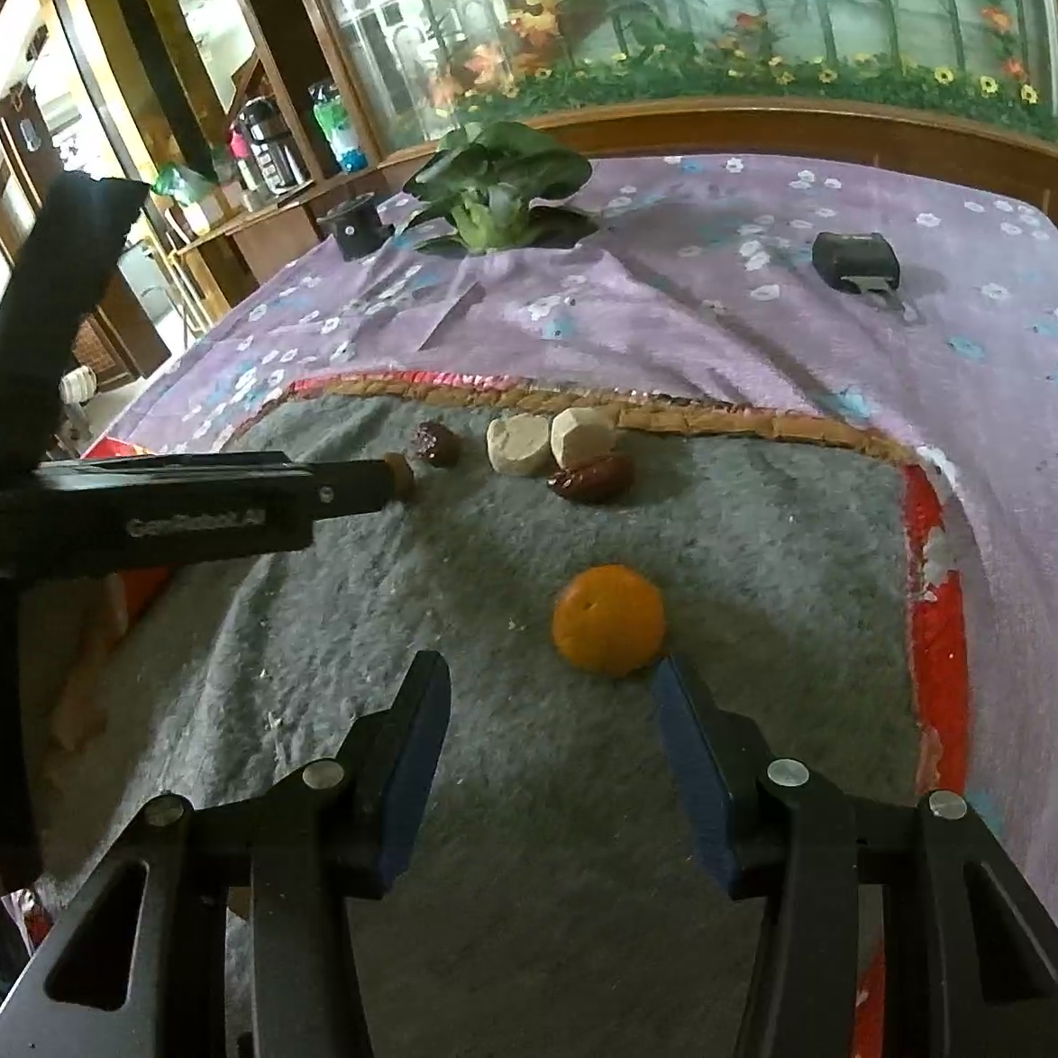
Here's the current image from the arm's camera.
Prompt: Pulled directly away from the camera, would the brown fruit at (607, 478) lead the way ahead of the leafy green plant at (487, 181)?
Response: no

Prompt: Calling sorted(objects, key=lambda o: o.y) on pixel coordinates with y pointing down, which is last, the leafy green plant or the brown fruit at (607, 478)?
Response: the brown fruit

